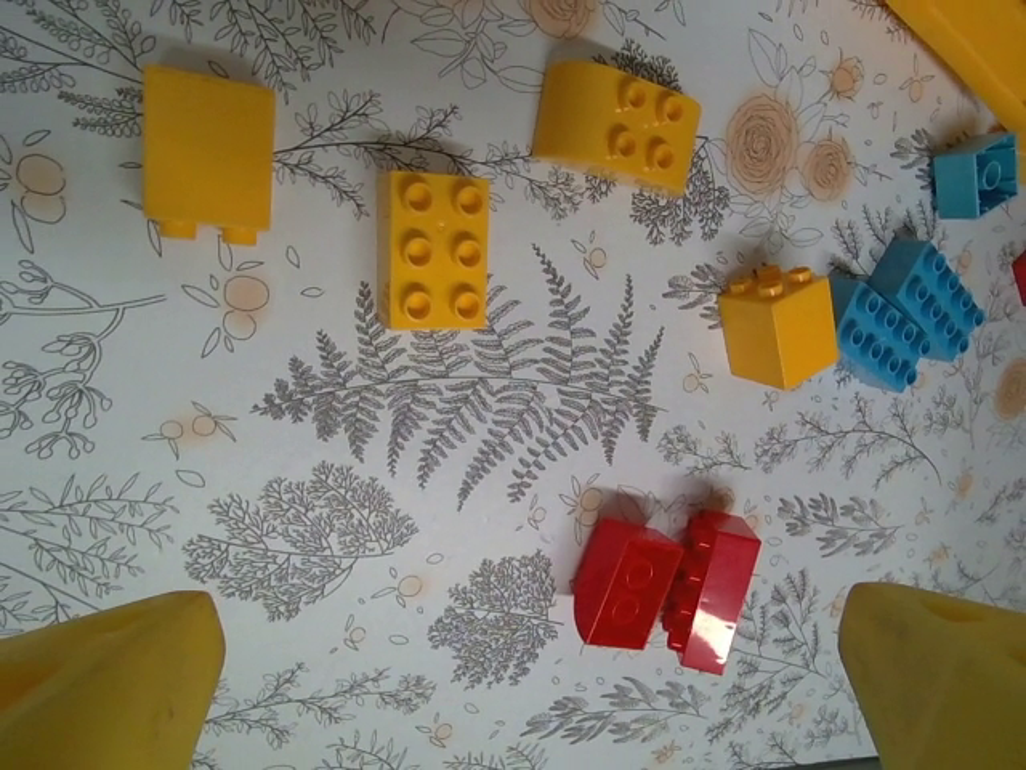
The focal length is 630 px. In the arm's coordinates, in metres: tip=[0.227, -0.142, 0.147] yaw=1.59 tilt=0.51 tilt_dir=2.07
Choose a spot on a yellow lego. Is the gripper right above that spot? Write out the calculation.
Yellow lego: at (209, 127)
Where the gripper would land: (348, 410)
Offset right in the image: about -0.033 m
Offset up in the image: about 0.087 m
Image right, in the arm's axes = (cos(yaw), sin(yaw)) = (cos(1.59), sin(1.59)) = (-0.019, 1.000)
Image up, in the arm's axes = (-sin(yaw), cos(yaw)) = (-1.000, -0.019)
Move = offset right * image right + offset up * image up = -0.033 * (-0.019, 1.000) + 0.087 * (-1.000, -0.019) = (-0.086, -0.035) m
Goal = tip + move = (0.227, -0.142) + (-0.086, -0.035) = (0.141, -0.177) m
Distance to move = sqrt((-0.086)^2 + (-0.035)^2) = 0.093 m
Lined up (within 0.02 m)? 0.093 >= 0.02, so no
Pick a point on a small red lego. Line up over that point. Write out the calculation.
Small red lego: at (629, 565)
Where the gripper would land: (348, 410)
Offset right in the image: about 0.103 m
Offset up in the image: about -0.074 m
Image right, in the arm's axes = (cos(yaw), sin(yaw)) = (cos(1.59), sin(1.59)) = (-0.019, 1.000)
Image up, in the arm's axes = (-sin(yaw), cos(yaw)) = (-1.000, -0.019)
Move = offset right * image right + offset up * image up = 0.103 * (-0.019, 1.000) + (-0.074) * (-1.000, -0.019) = (0.072, 0.104) m
Goal = tip + move = (0.227, -0.142) + (0.072, 0.104) = (0.299, -0.038) m
Distance to move = sqrt(0.072^2 + 0.104^2) = 0.126 m
Lined up before the move (within 0.02 m)? 0.126 >= 0.02, so no
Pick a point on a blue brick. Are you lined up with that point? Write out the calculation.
Blue brick: at (914, 276)
Where the gripper would land: (348, 410)
Offset right in the image: about 0.261 m
Offset up in the image: about 0.036 m
Image right, in the arm's axes = (cos(yaw), sin(yaw)) = (cos(1.59), sin(1.59)) = (-0.019, 1.000)
Image up, in the arm's axes = (-sin(yaw), cos(yaw)) = (-1.000, -0.019)
Move = offset right * image right + offset up * image up = 0.261 * (-0.019, 1.000) + 0.036 * (-1.000, -0.019) = (-0.041, 0.260) m
Goal = tip + move = (0.227, -0.142) + (-0.041, 0.260) = (0.186, 0.118) m
Distance to move = sqrt((-0.041)^2 + 0.260^2) = 0.263 m
Lined up (within 0.02 m)? 0.263 >= 0.02, so no
